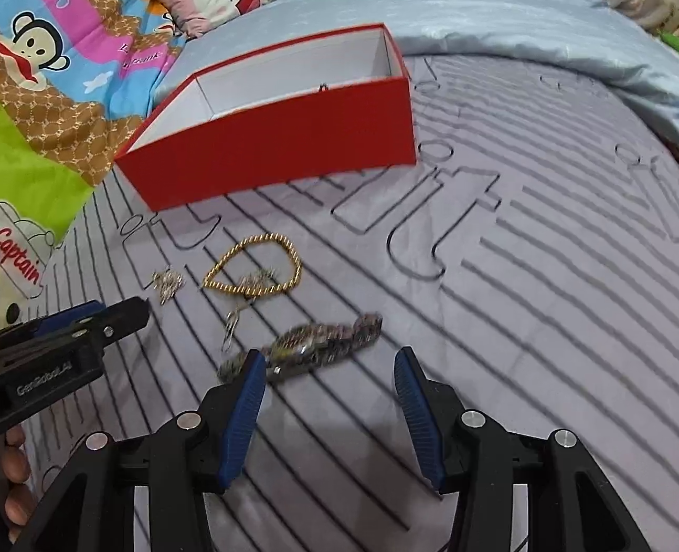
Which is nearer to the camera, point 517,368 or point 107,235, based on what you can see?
point 517,368

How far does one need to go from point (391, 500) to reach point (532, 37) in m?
0.486

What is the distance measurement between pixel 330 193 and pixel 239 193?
7.6 cm

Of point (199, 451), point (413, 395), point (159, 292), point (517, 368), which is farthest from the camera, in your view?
point (159, 292)

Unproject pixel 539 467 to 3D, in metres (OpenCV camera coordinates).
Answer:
(0.052, 0.049, 0.061)

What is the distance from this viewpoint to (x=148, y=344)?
175 millimetres

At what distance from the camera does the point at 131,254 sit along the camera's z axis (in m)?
0.227

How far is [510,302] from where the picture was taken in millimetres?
142

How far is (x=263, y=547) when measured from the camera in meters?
0.101

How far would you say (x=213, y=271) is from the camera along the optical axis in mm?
192

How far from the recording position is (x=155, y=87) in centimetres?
42.1

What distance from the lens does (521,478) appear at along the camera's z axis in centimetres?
6.2

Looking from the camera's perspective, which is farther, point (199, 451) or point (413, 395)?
point (413, 395)

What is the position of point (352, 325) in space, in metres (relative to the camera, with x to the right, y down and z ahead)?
(0.006, 0.024, 0.155)

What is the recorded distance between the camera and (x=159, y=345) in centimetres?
17.3

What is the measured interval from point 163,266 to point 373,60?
0.291 meters

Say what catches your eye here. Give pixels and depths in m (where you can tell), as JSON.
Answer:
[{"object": "gold bracelet", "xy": [254, 266]}, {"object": "watch", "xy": [306, 347], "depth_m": 0.143}]

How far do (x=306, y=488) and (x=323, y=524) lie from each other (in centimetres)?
1.8
